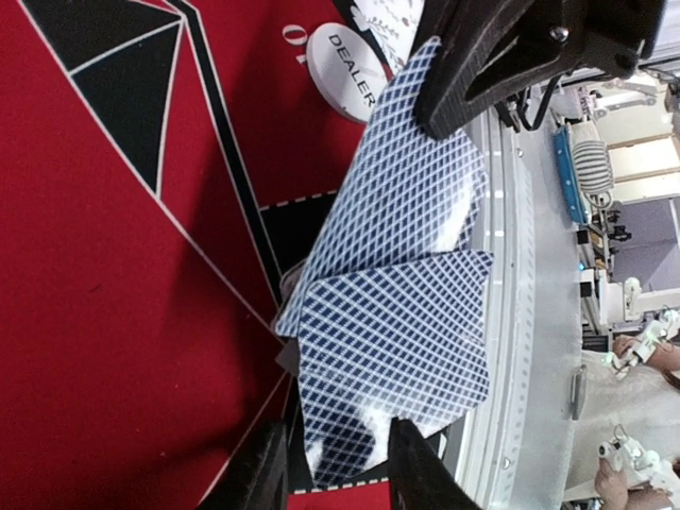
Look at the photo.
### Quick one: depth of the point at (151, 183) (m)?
0.08 m.

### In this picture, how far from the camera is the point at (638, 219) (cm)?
264 cm.

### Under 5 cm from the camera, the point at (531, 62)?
No.

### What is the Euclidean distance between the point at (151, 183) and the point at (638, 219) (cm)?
390 cm.

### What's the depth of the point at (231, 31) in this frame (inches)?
4 in.

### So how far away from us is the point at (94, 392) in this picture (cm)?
6 cm.

